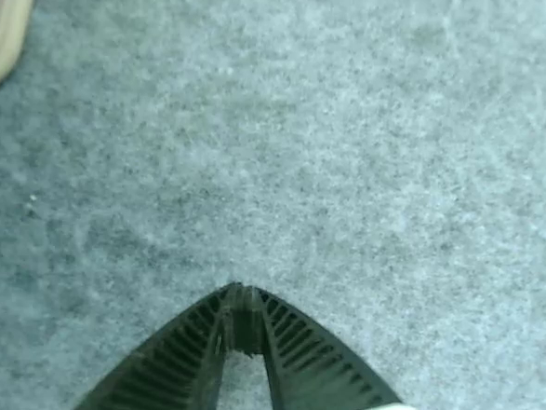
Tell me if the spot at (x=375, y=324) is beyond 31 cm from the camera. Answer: No
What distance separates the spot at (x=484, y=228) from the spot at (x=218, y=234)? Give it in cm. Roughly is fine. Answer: About 9 cm
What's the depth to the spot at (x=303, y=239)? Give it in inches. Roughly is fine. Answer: About 5 in
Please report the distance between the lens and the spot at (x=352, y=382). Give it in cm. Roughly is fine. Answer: About 9 cm
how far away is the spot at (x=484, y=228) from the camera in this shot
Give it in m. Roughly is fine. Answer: About 0.14 m
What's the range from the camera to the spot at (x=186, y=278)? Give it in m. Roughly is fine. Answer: About 0.13 m
